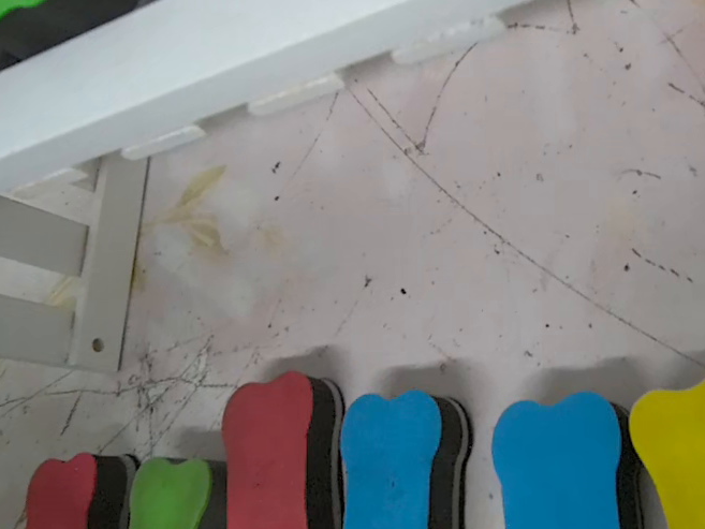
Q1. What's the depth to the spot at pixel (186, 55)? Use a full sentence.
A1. From where the picture was taken, the spot at pixel (186, 55) is about 13.0cm away.

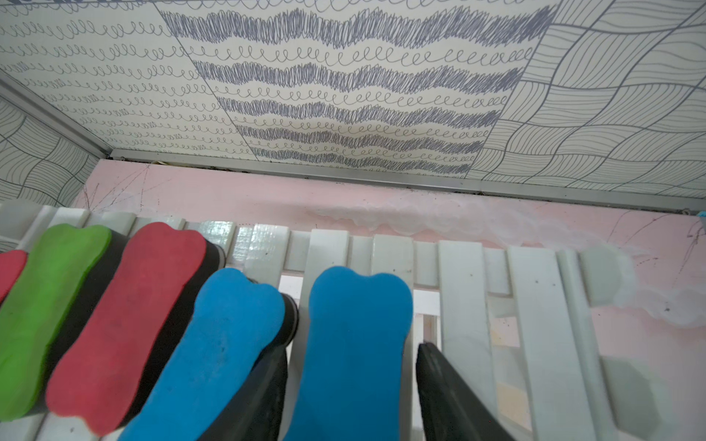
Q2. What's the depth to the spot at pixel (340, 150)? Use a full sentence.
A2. From where the picture was taken, the spot at pixel (340, 150) is about 44.3cm away.

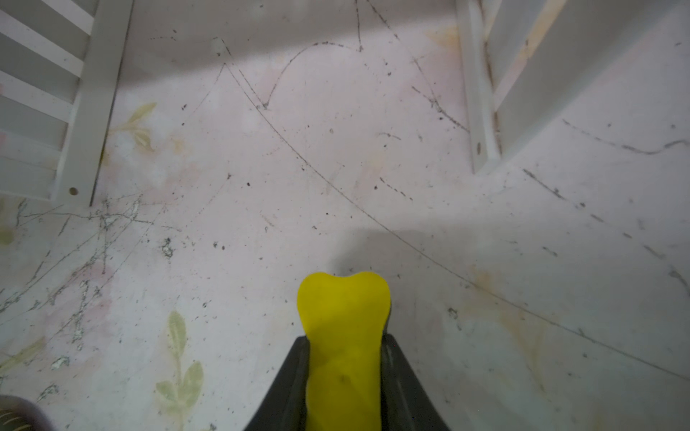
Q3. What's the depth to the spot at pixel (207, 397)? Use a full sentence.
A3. From where the picture was taken, the spot at pixel (207, 397) is about 13.8cm away.

